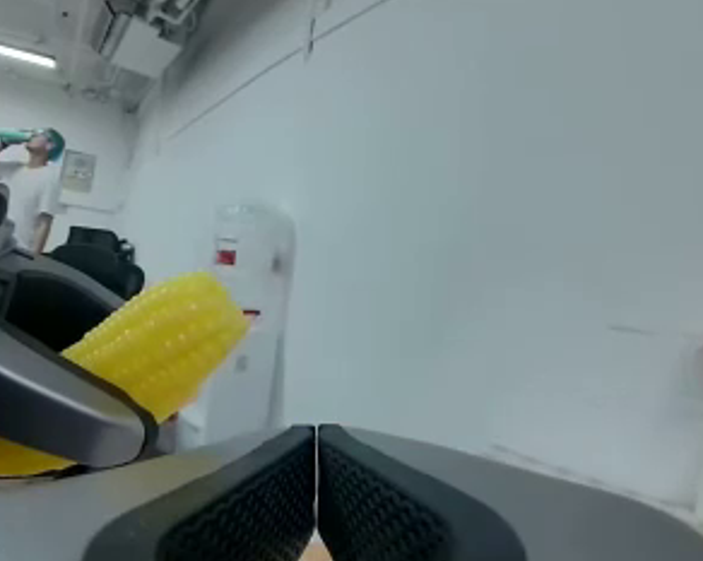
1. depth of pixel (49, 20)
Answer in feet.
About 8.4 feet.
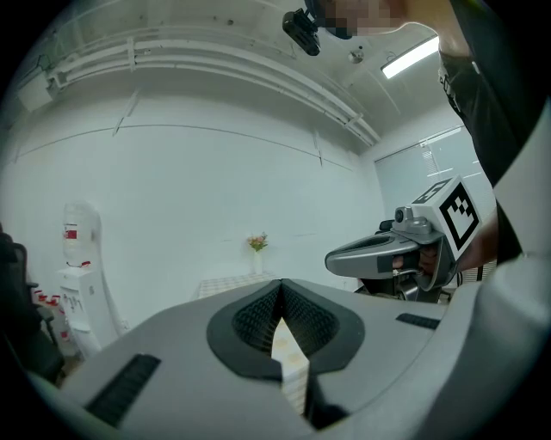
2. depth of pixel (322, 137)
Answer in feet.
About 6.0 feet.
